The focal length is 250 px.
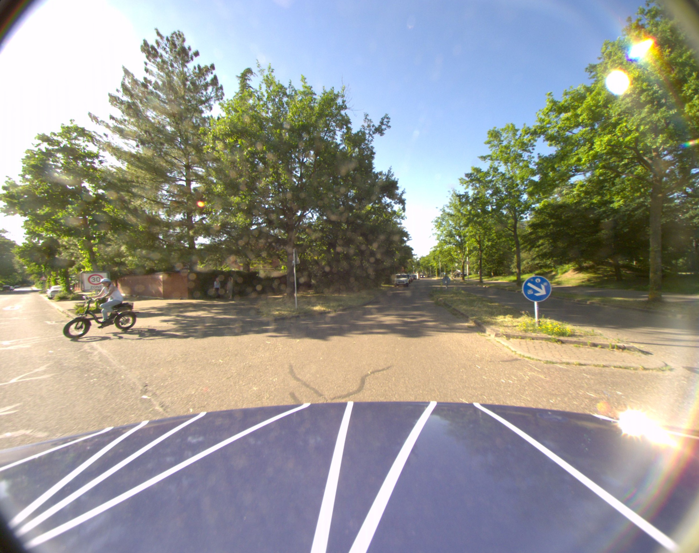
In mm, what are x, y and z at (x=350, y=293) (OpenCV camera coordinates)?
(-45, 1115, 19534)

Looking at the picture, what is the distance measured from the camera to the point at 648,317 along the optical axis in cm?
818

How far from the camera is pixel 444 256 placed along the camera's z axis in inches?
2327

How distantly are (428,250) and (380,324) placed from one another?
4760 centimetres

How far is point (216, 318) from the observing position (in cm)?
1074

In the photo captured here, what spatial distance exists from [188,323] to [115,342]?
2770 mm

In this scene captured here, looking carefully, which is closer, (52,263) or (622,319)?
(622,319)

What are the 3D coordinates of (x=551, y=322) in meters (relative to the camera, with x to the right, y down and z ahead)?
(5.56, 1.20, 6.79)

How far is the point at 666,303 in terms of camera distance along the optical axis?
372 inches

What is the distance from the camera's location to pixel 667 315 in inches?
325

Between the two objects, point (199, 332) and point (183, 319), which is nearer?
point (199, 332)

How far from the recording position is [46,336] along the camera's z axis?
806 centimetres

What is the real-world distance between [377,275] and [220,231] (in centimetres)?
1643

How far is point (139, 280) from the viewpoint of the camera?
2133 cm

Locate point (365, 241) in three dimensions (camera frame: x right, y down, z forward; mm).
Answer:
(1086, -2872, 18812)

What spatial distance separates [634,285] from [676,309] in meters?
12.8

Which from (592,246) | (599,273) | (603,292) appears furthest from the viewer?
(599,273)

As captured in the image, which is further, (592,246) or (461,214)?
(461,214)

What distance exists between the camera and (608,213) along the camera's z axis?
16150 mm

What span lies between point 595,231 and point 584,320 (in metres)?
16.6

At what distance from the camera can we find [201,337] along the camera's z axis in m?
7.48

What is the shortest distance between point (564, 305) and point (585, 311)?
1.79 metres

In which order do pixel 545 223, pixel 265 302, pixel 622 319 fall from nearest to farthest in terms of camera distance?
pixel 622 319, pixel 265 302, pixel 545 223
